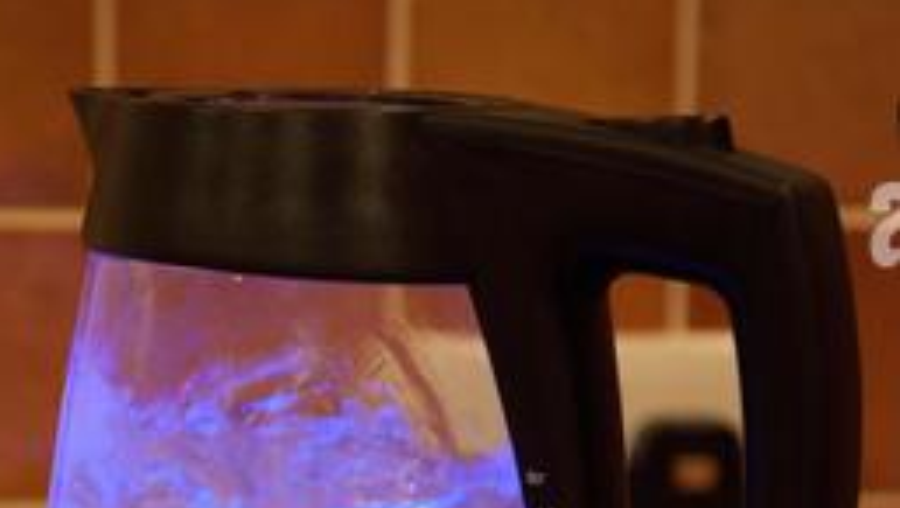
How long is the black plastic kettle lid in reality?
0.15 meters.
